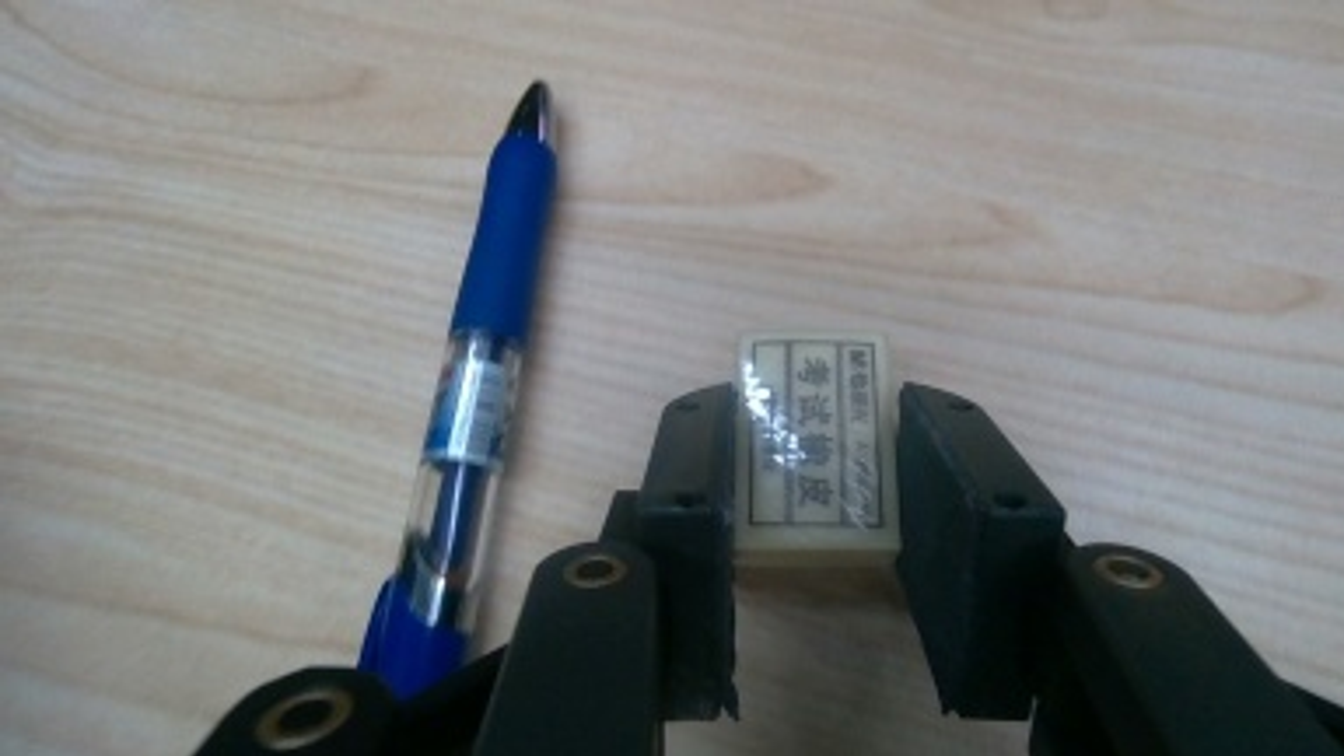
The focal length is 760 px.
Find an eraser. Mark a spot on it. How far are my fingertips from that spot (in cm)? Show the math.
Where the fingertips would meet: pixel (801, 463), depth ≈ 11.2 cm
Eraser: pixel (817, 428), depth ≈ 9.4 cm
Forward = object depth − fingertip depth = 9.4 − 11.2 = -1.8 cm
Right of the fingertips ≈ 0.1 cm
Down from the fingertips ≈ -0.5 cm
Straight-line distance = √(forward² + right² + down²) = √((-1.8)² + 0.1² + (-0.5)²) = 1.9 cm
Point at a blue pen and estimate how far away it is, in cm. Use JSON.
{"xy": [418, 628], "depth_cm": 9.9}
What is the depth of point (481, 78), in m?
0.149
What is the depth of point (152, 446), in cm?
12.1
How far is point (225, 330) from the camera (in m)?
0.129
